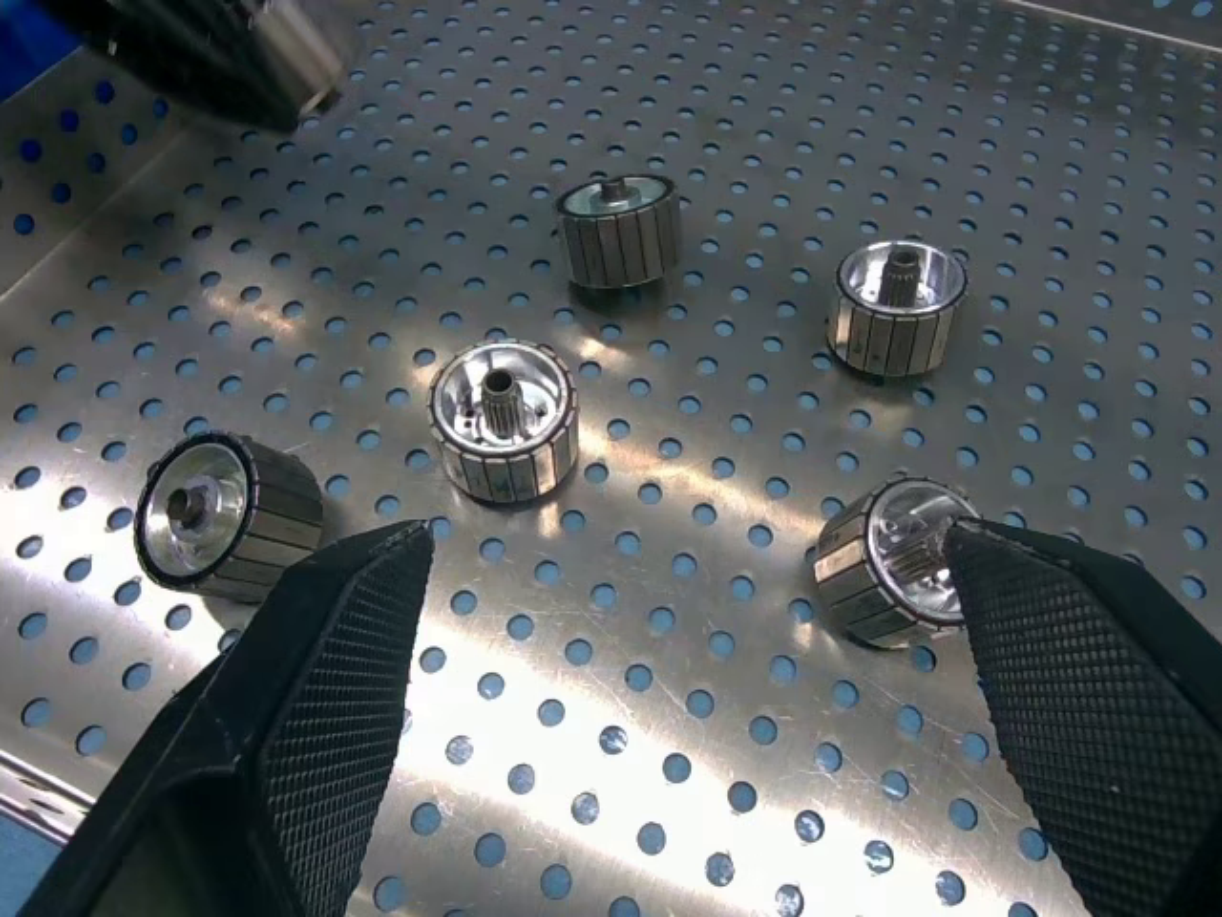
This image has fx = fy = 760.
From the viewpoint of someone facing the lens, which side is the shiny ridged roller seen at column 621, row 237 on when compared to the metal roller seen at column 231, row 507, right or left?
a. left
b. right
a
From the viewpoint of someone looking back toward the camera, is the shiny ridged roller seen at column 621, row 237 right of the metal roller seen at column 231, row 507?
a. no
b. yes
a
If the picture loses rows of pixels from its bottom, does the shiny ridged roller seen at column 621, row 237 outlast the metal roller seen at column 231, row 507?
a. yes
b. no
a
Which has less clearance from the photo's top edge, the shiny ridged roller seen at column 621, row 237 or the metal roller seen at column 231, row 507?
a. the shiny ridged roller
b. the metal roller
a
